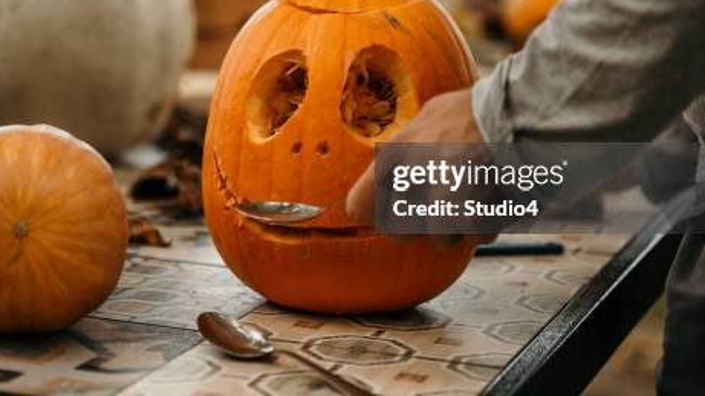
### Which one's further back, the white pumpkin at column 61, row 26 or the orange pumpkin at column 326, row 132?
1: the orange pumpkin
2: the white pumpkin
2

### Which one's further back, the spot at pixel column 506, row 184 or the spot at pixel column 279, row 275?
1: the spot at pixel column 506, row 184
2: the spot at pixel column 279, row 275
2

### Which one's further back, the spot at pixel column 685, row 49 or the metal spoon at column 283, row 211?
1: the spot at pixel column 685, row 49
2: the metal spoon at column 283, row 211
2

### Distance of the spot at pixel column 12, row 80 from the lens?
1: 6.0 feet
2: 12.2 feet
3: 25.0 feet
4: 51.2 feet
1

### Distance from the white pumpkin at column 61, row 26 to the spot at pixel column 685, row 49?
1: 2.8 feet
2: 6.1 feet
1

### Based on this photo, what's the distance between the orange pumpkin at column 326, row 132 and the metal spoon at column 283, row 211?
1: 0.1 feet
2: 0.9 feet
3: 0.4 feet
4: 0.2 feet
4

### Length of the straight line joining the spot at pixel column 12, row 80 and the spot at pixel column 279, row 275?
1: 1.1 feet
2: 1.9 feet
3: 3.3 feet
2

